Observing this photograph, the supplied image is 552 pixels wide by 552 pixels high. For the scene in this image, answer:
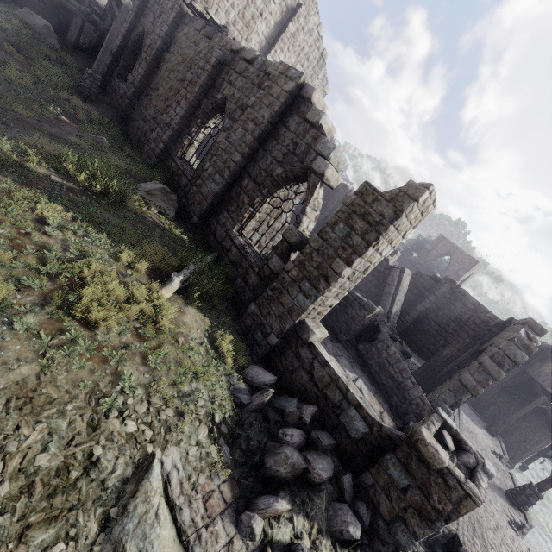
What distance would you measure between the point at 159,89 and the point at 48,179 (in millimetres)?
9697

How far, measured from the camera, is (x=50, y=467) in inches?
123

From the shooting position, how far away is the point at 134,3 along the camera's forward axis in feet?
51.8

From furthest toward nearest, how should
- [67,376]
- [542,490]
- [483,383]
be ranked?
[542,490] > [483,383] > [67,376]

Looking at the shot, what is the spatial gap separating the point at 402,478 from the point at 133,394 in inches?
205

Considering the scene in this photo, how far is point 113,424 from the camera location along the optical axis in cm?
389

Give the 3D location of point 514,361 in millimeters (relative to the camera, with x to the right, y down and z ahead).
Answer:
(8776, 3158, 10156)

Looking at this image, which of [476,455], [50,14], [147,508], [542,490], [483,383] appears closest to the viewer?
[147,508]

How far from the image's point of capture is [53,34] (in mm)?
15234

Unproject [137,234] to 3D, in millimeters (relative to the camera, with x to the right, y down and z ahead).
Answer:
(-3695, -1117, 7367)

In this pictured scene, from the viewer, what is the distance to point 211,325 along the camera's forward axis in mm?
7047

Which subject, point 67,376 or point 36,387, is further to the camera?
point 67,376

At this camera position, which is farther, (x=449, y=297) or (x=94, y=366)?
(x=449, y=297)

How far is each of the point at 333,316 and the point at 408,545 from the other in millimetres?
7468

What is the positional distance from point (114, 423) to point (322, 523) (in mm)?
3942

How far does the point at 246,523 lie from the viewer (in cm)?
418

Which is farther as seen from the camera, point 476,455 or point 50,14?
point 50,14

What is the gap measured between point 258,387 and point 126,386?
3174 mm

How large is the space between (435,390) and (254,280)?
1061cm

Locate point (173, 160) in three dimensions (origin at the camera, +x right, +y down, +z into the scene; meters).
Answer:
(-4.44, -5.00, 11.98)

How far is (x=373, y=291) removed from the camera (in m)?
20.5

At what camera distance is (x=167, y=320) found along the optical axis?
5.98 metres

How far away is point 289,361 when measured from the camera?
292 inches
